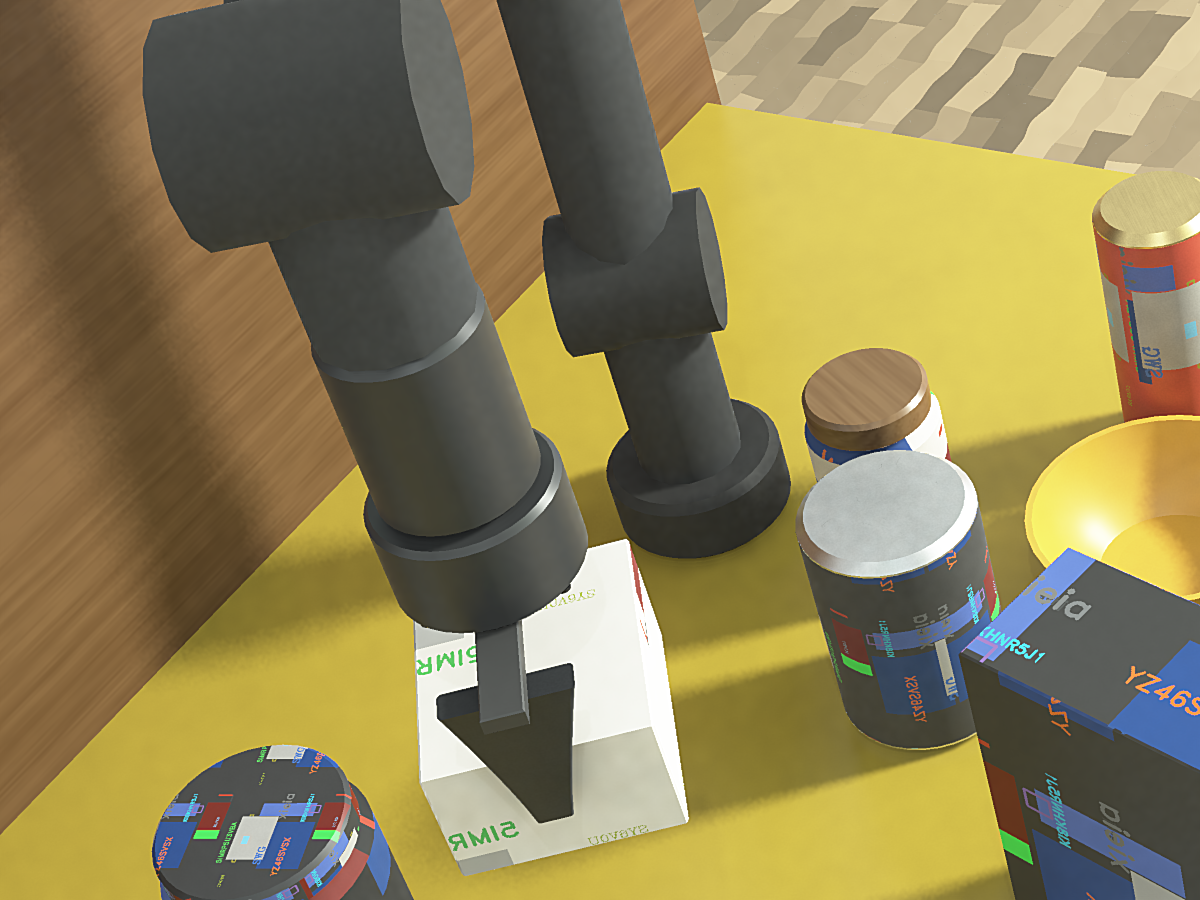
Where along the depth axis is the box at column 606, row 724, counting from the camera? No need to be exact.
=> 75 cm
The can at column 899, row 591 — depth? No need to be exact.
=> 98 cm
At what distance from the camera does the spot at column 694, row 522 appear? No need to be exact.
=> 115 cm
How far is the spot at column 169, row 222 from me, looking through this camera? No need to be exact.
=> 115 cm
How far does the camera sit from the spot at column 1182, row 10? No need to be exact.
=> 275 cm
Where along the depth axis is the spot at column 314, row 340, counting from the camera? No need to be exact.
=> 69 cm
